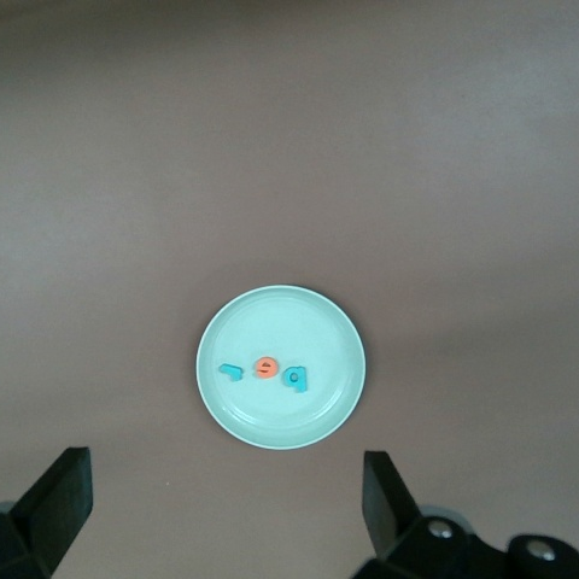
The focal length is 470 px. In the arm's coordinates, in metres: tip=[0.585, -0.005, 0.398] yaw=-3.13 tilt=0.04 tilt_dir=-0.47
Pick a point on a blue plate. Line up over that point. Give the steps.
Blue plate: at (281, 362)
Going straight down, the gripper lands at: (261, 308)
Offset right in the image ≈ 0.023 m
Offset up in the image ≈ -0.066 m
Image right, in the arm's axes = (cos(yaw), sin(yaw)) = (cos(-3.13), sin(-3.13)) = (-1.000, -0.012)
Image up, in the arm's axes = (-sin(yaw), cos(yaw)) = (0.012, -1.000)
Move = offset right × image right + offset up × image up = 0.023 × (-1.000, -0.012) + (-0.066) × (0.012, -1.000) = (-0.024, 0.066) m
Goal = tip + move = (0.585, -0.005) + (-0.024, 0.066) = (0.561, 0.061) m
Distance to move = √((-0.024)² + 0.066²) = 0.070 m
Lined up to begin with (within 0.02 m)? 0.070 ≥ 0.02, so no
